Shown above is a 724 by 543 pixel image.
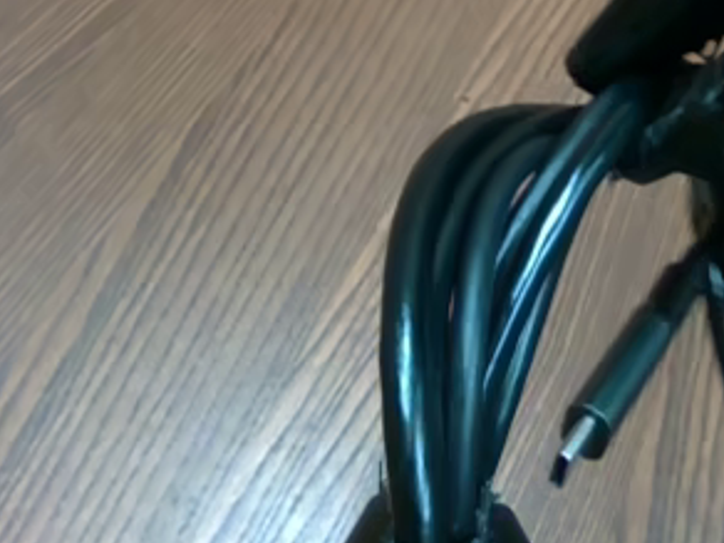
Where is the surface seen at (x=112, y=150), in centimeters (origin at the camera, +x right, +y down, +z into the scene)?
(-13.1, -6.5, 44.7)

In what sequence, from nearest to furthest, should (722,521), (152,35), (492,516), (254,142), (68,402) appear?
(492,516), (722,521), (68,402), (254,142), (152,35)

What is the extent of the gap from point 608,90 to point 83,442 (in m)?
0.326

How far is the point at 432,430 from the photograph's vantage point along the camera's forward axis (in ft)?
0.299

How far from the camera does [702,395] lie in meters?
0.376

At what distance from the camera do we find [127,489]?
0.362m

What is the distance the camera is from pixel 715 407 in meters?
0.373

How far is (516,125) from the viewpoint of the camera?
0.108 m

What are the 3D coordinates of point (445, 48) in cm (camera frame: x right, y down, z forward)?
(5.1, -13.5, 48.1)

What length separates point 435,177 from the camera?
102mm

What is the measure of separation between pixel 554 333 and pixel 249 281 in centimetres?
15.3

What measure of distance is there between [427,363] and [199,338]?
1.028 ft

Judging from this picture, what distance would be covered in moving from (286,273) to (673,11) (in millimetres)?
328

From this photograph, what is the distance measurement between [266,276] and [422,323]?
0.320 m

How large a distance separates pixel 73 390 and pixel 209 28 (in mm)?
228

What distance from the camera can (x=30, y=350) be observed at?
393 millimetres

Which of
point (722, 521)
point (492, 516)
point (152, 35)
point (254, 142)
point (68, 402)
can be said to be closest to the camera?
point (492, 516)

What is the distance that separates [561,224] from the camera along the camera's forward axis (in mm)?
100

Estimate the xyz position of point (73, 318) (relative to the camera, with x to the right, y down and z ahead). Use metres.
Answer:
(-0.135, 0.022, 0.401)

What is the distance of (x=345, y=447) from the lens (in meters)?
0.369

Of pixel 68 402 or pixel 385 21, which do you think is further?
pixel 385 21

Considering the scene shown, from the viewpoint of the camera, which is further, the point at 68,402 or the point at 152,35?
the point at 152,35
